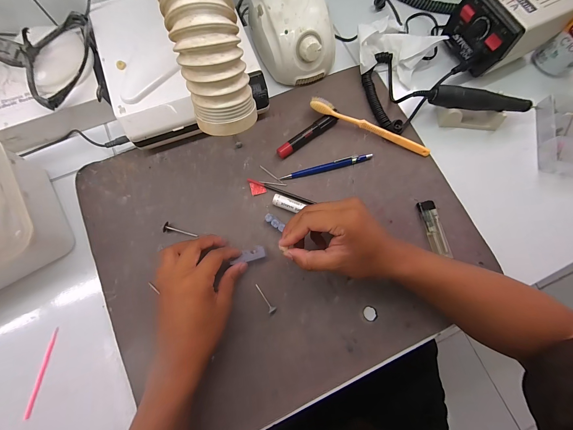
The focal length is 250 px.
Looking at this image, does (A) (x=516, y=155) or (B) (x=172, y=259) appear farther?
(A) (x=516, y=155)

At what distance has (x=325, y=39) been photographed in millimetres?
353

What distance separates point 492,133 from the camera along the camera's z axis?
0.385m

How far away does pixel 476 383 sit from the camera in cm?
50.4

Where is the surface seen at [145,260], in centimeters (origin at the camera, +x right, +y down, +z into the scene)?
(-18.4, 5.9, 32.7)

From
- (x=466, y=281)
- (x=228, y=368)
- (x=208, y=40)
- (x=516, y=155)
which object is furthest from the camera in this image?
(x=516, y=155)

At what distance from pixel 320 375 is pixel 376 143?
0.320m

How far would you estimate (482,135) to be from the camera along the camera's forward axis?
0.382 meters

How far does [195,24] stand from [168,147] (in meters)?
0.213

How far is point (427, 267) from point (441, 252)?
0.084 m

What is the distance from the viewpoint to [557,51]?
14.95 inches

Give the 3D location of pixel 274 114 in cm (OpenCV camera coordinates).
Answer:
(-1.9, -15.3, 38.3)

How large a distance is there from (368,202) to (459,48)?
29.3 cm

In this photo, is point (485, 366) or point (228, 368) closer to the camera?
point (228, 368)

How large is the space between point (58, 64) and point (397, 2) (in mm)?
542

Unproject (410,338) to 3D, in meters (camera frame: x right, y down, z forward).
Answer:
(0.155, 0.154, 0.313)

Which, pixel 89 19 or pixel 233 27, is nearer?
pixel 233 27

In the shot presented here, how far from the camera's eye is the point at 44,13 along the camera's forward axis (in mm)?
337

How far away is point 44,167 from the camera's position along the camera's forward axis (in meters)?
0.354

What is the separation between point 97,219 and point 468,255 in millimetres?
499

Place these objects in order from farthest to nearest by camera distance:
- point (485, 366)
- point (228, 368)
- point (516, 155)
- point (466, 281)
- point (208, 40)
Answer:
point (485, 366), point (516, 155), point (228, 368), point (466, 281), point (208, 40)

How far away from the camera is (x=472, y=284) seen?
261 mm

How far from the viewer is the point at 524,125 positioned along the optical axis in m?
0.389
